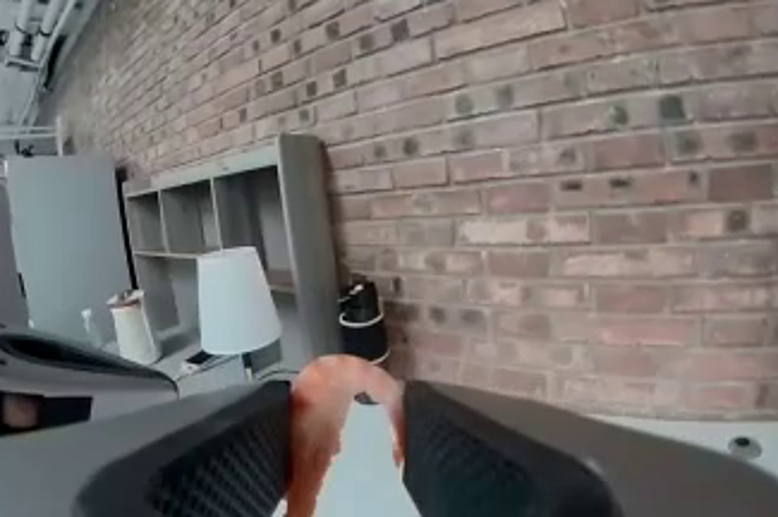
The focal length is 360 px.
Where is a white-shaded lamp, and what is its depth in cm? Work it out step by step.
Location: (235, 312)
Endpoints: (240, 247), (240, 353)
Span in the image = 353 - 247 = 106 px
Physical span ~ 18.6 cm
Depth = focal length * physical span / span in the image = 360 * 18.6 / 106 = 63.2 cm
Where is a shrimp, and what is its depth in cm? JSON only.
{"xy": [326, 386], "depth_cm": 11.4}
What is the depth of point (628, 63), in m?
0.445
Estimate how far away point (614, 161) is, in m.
0.480
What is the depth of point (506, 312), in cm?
61.2
